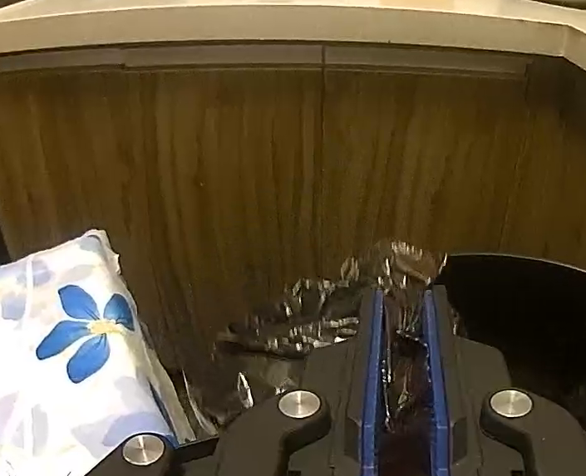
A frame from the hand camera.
> how far away is point (314, 4) from point (575, 155)
[metres] A rough figure will do.
0.42 metres.
> depth of point (496, 430)
[metres] A rough figure will do.
0.07 metres.
> Distance to point (250, 175) exceeds distance to point (575, 155) by how much? [metres] A rough figure will do.
0.13 metres.
